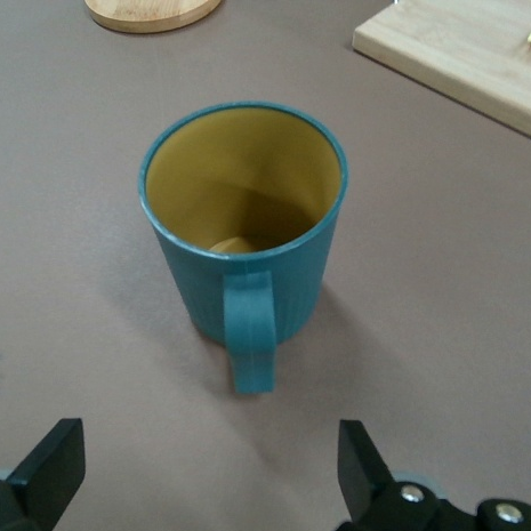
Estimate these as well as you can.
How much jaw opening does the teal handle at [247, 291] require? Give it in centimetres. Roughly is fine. The breadth of the teal handle at [247, 291] is about 2 centimetres.
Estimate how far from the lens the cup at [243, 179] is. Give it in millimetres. In camera coordinates, the cup at [243, 179] has a depth of 227 millimetres.
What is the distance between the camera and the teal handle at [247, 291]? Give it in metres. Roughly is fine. The teal handle at [247, 291] lies at roughly 0.16 metres from the camera.
